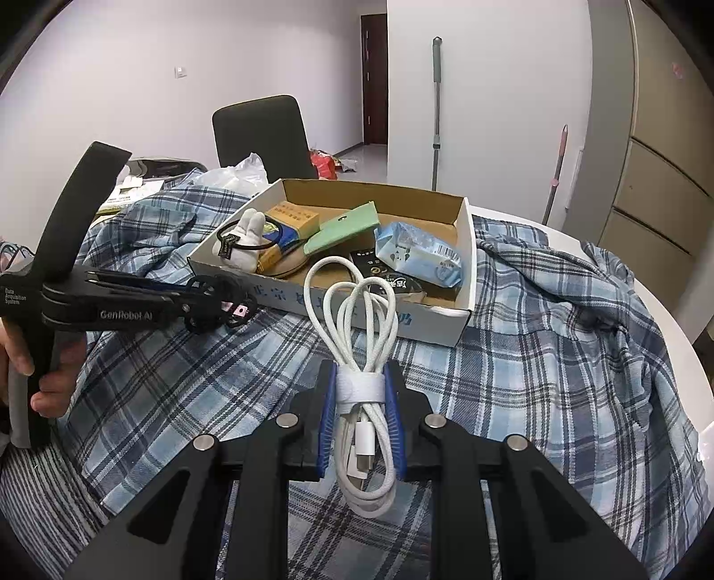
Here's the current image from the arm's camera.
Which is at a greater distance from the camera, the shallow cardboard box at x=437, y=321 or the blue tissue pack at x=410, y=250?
the blue tissue pack
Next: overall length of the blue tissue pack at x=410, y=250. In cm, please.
7.2cm
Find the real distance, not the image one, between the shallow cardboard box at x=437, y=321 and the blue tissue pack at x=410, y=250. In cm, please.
6.5cm
